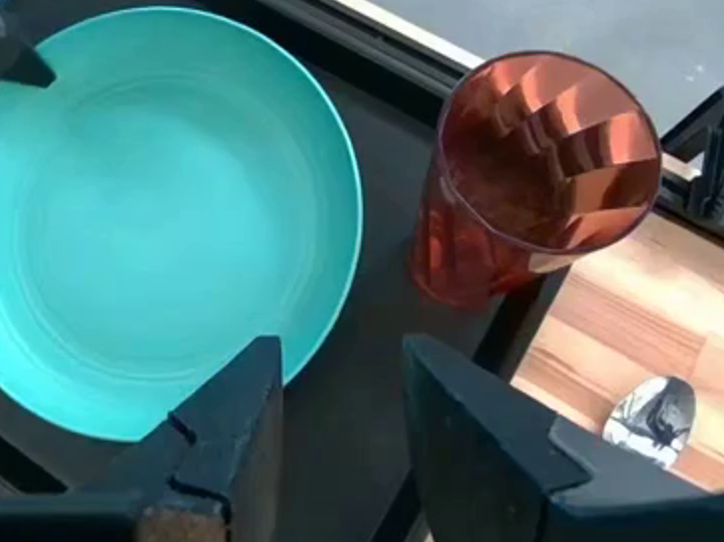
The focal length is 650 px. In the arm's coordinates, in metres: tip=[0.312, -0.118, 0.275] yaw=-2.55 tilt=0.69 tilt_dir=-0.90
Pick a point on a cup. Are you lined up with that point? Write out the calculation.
Cup: at (543, 176)
Where the gripper would land if lowered straight down: (337, 439)
Offset right in the image ≈ 0.100 m
Offset up in the image ≈ 0.117 m
Image right, in the arm's axes = (cos(yaw), sin(yaw)) = (cos(-2.55), sin(-2.55)) = (-0.830, -0.558)
Image up, in the arm's axes = (-sin(yaw), cos(yaw)) = (0.558, -0.830)
Move = offset right · image right + offset up · image up = 0.100 · (-0.830, -0.558) + 0.117 · (0.558, -0.830) = (-0.018, -0.153) m
Goal = tip + move = (0.312, -0.118) + (-0.018, -0.153) = (0.294, -0.271) m
Length of the move = √((-0.018)² + (-0.153)²) = 0.154 m
Lined up (within 0.02 m)? 0.154 ≥ 0.02, so no
